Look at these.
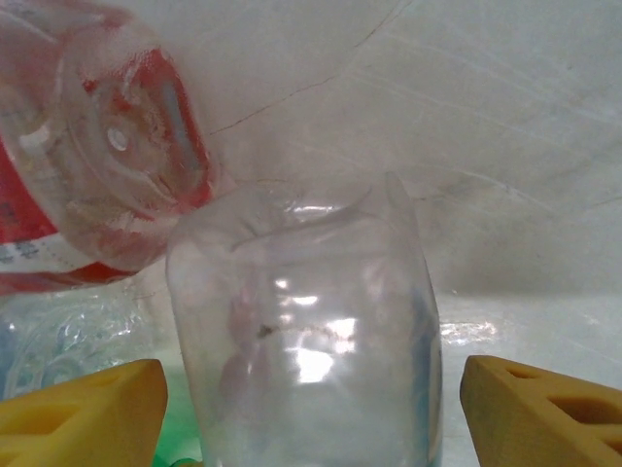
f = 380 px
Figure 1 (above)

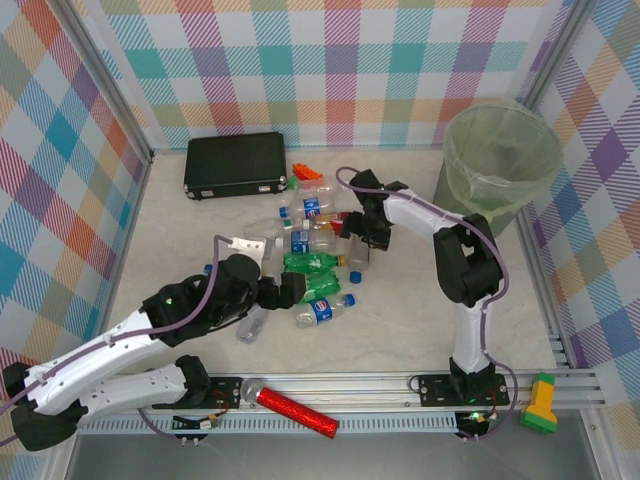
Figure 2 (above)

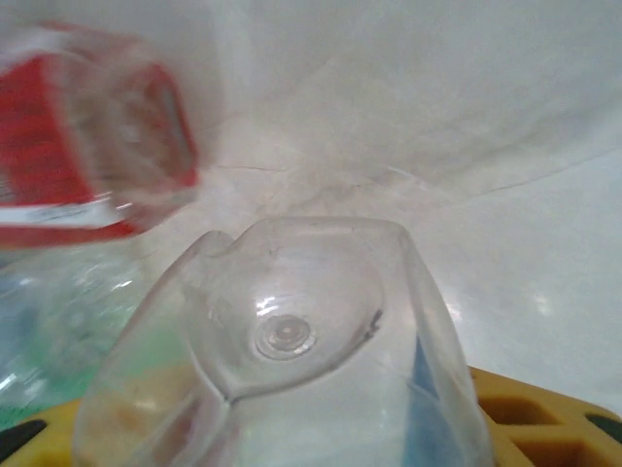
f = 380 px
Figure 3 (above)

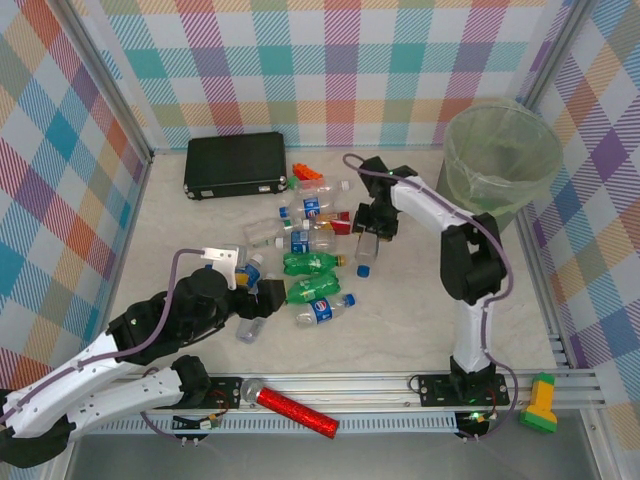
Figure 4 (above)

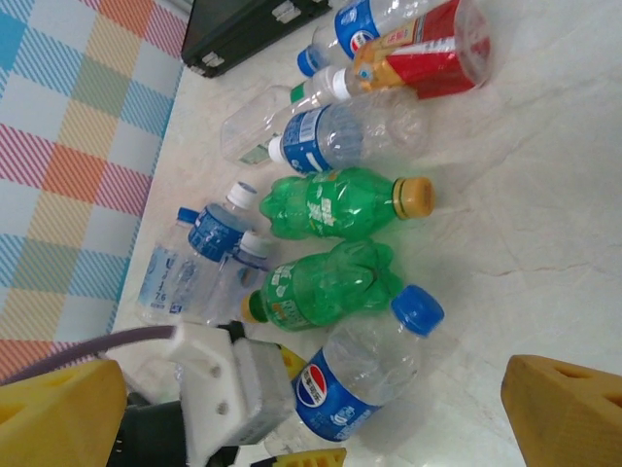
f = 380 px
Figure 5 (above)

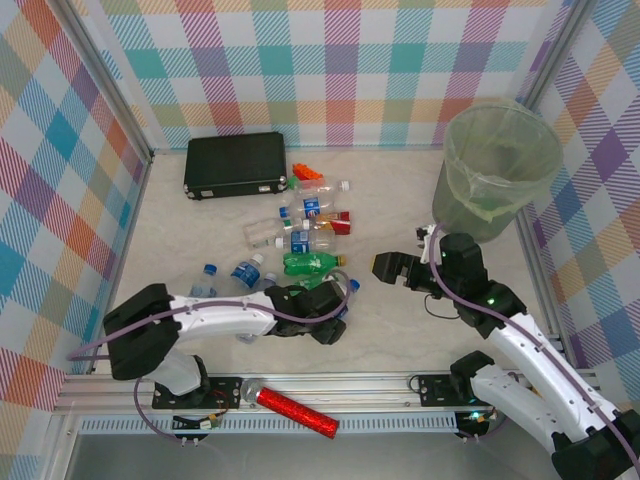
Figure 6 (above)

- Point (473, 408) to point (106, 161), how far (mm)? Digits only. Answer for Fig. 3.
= 99
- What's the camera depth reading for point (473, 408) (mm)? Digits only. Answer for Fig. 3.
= 66
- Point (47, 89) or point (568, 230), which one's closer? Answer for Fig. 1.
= point (47, 89)
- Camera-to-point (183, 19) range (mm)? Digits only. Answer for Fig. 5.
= 824
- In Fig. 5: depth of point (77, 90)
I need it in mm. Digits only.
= 691
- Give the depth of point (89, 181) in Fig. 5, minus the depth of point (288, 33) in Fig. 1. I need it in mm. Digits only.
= 616
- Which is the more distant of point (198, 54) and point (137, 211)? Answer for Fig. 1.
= point (198, 54)
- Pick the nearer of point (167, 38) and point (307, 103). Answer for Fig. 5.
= point (307, 103)
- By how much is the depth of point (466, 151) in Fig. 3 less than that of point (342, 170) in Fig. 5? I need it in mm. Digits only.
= 184
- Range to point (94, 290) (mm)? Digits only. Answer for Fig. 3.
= 176
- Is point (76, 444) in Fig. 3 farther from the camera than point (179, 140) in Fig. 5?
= no
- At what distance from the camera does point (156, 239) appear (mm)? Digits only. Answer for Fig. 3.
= 164
